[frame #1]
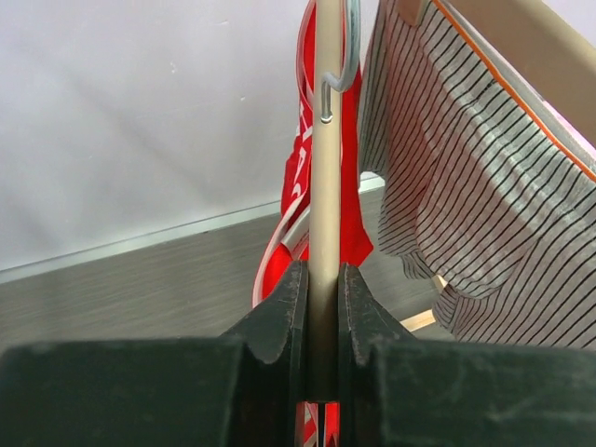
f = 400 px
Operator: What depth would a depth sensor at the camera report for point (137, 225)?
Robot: 64.1cm
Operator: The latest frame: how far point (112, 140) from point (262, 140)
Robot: 18.6cm
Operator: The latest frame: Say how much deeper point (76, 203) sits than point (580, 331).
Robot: 38.4cm
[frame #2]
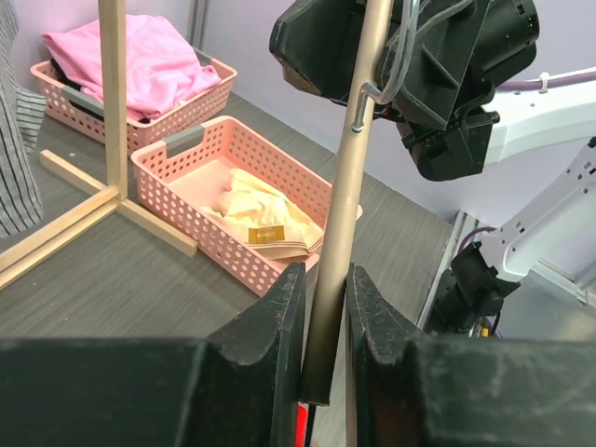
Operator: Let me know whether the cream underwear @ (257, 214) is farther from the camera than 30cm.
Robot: Yes
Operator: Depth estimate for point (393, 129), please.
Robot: 84.8cm
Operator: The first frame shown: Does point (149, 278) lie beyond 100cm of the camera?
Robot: No
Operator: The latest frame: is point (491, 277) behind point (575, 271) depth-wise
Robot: No
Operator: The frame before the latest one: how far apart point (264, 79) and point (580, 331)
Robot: 41.0cm
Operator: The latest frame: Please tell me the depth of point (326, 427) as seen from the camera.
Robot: 47.2cm
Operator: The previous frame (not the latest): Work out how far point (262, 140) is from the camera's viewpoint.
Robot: 56.3cm
